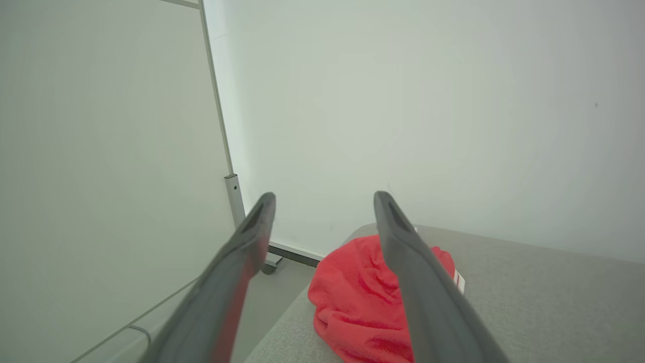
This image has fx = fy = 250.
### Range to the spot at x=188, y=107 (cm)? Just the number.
77.9

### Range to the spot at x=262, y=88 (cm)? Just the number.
80.8

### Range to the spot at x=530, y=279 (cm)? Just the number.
36.3

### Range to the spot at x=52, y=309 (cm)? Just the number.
54.8

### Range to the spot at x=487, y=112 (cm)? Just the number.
53.8

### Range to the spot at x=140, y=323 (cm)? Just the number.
73.6

